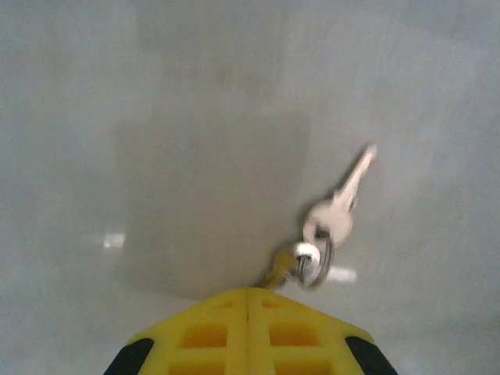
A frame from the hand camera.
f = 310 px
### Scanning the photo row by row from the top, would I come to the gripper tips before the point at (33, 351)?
Yes

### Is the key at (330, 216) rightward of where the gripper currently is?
Yes

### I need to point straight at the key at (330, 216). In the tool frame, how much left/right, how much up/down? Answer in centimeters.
Right: 2.3 cm / up: 2.8 cm

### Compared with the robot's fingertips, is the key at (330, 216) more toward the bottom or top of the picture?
Top

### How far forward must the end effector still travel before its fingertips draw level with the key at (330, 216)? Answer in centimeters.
0.5 cm

